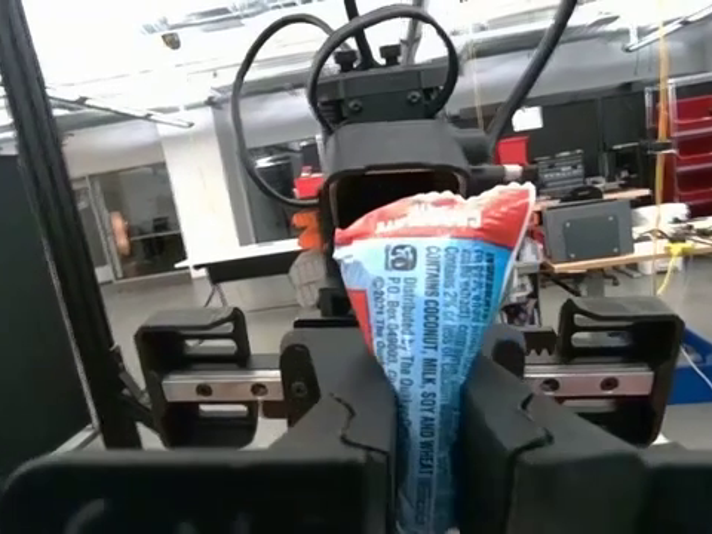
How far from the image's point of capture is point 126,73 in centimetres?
419.4

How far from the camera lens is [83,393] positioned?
295.8 centimetres

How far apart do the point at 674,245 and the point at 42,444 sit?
3318 millimetres

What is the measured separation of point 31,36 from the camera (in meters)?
0.55

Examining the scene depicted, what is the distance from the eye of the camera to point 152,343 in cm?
16.9

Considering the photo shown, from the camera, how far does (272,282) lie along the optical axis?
4673 mm

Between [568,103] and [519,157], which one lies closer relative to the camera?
[519,157]

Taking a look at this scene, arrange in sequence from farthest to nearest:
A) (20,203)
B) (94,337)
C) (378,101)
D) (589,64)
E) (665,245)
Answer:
(589,64)
(20,203)
(665,245)
(94,337)
(378,101)

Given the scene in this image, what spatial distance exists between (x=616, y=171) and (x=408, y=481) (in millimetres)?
4461

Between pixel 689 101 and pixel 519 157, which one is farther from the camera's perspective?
pixel 689 101

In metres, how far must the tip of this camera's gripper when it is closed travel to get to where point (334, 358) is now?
0.04

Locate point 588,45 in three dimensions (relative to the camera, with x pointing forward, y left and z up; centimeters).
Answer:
(444.1, -218.4, 208.5)

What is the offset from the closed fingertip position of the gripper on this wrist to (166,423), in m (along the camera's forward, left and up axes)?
(0.068, 0.083, -0.038)

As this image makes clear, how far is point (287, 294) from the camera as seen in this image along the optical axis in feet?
15.38

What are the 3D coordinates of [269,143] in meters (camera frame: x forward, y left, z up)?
(4.917, 0.882, 1.262)

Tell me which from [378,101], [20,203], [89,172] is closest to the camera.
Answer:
[378,101]

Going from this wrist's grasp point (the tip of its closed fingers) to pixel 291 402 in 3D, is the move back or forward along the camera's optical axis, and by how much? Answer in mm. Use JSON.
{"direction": "forward", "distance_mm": 48}

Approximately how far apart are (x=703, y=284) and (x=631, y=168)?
1.05 meters

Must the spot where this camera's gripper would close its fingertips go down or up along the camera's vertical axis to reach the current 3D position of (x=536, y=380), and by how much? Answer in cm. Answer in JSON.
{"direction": "down", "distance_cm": 2.0}

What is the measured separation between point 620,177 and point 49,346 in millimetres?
4258

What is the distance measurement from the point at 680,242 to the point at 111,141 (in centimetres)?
483.9

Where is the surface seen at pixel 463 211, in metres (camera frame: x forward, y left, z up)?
(0.081, -0.018, 0.009)

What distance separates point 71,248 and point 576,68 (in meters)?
4.93

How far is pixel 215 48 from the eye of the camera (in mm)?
4221

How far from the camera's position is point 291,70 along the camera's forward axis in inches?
181.99

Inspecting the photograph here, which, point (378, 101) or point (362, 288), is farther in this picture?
point (378, 101)

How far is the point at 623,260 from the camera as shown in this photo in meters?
2.05
